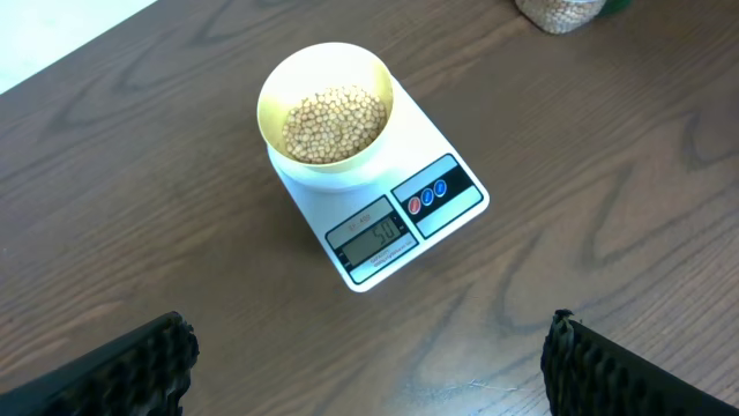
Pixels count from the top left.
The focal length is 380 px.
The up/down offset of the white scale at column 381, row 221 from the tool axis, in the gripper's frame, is 8.7 centimeters down.
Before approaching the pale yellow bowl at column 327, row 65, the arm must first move 4.2 centimeters to the left and 3.9 centimeters up.
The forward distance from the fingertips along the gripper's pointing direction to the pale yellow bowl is 29.5 centimeters.
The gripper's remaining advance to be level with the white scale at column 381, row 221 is 22.9 centimeters.
